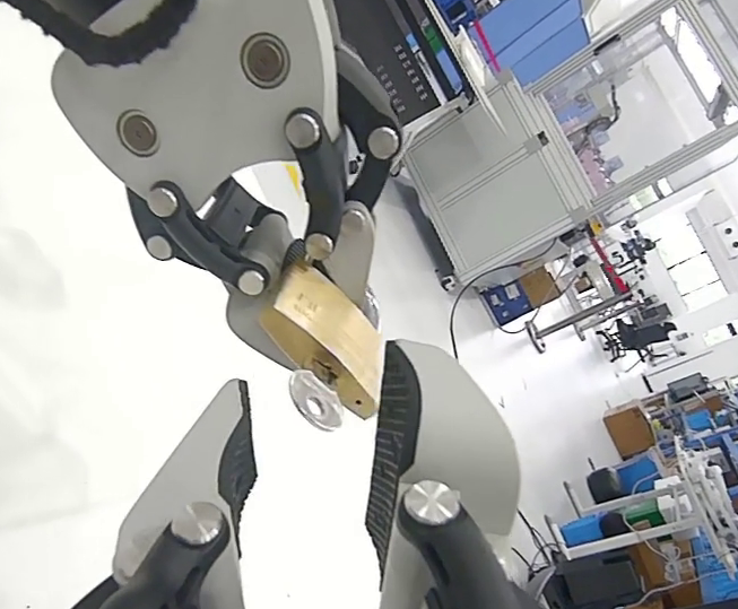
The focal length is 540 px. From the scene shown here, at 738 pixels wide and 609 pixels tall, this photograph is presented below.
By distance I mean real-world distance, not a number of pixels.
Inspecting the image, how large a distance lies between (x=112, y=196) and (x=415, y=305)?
2.590 metres

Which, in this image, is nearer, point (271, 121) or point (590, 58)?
point (271, 121)

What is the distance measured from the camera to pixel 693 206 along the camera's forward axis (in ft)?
21.094

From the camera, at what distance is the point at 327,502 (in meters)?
0.411

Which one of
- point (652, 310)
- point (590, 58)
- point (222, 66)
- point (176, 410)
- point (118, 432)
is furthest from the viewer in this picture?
point (652, 310)

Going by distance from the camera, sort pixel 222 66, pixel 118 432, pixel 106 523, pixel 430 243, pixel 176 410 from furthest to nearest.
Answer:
pixel 430 243 → pixel 176 410 → pixel 118 432 → pixel 106 523 → pixel 222 66

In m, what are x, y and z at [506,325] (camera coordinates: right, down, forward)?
(1.036, 0.162, 4.238)

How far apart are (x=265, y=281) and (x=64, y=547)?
7.14 inches

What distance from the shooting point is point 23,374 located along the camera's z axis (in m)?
0.260

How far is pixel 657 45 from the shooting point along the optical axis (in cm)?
321.3

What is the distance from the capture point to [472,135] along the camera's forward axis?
3.435m

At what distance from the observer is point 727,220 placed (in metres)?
6.296

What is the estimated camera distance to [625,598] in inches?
83.21

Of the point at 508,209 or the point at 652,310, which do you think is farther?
the point at 652,310

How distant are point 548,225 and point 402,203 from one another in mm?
877

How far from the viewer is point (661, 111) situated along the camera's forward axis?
3.267 metres

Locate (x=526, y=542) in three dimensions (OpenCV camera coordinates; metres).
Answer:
(0.790, 1.162, 2.637)

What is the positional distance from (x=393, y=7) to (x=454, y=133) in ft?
2.545

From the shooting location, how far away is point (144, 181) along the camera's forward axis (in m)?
0.155

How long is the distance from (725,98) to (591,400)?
3.160 metres

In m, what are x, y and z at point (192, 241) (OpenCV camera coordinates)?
(-0.052, -0.020, 0.161)

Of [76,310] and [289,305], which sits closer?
[289,305]

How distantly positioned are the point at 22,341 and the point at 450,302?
10.669ft
